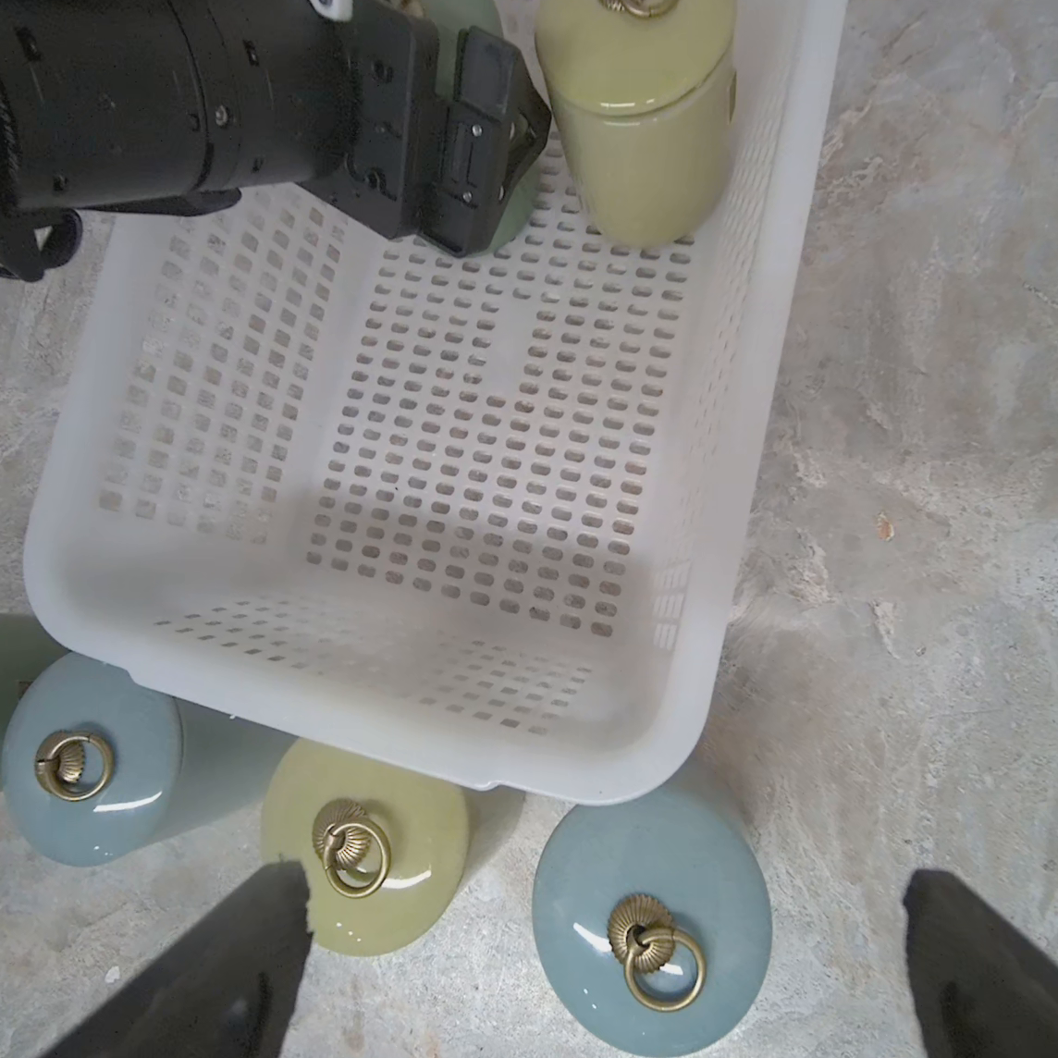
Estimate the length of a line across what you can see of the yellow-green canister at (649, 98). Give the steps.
Physical size ≈ 7.4 cm
Edge pixels: (550, 98), (733, 98)
Size in the image = 733 − 550 = 183 px
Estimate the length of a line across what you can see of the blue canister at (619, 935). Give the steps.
Physical size ≈ 7.8 cm
Edge pixels: (542, 965), (763, 880)
Size in the image = √((763 − 542)² + (965 − 880)²) = 237 px
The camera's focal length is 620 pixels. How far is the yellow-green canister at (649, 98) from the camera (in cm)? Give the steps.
Depth = focal length × physical size ÷ size in the image = 620 × 7.4 ÷ 183 = 25.1 cm
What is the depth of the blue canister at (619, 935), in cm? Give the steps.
Depth = focal length × physical size ÷ size in the image = 620 × 7.8 ÷ 237 = 20.4 cm
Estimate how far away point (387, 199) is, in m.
0.24
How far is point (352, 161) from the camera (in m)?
0.23
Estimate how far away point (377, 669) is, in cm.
24.6
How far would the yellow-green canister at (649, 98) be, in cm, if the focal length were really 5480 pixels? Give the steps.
Depth = focal length × physical size ÷ size in the image = 5480 × 7.4 ÷ 183 = 221.6 cm
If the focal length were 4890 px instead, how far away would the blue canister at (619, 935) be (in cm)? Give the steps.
Depth = focal length × physical size ÷ size in the image = 4890 × 7.8 ÷ 237 = 160.9 cm
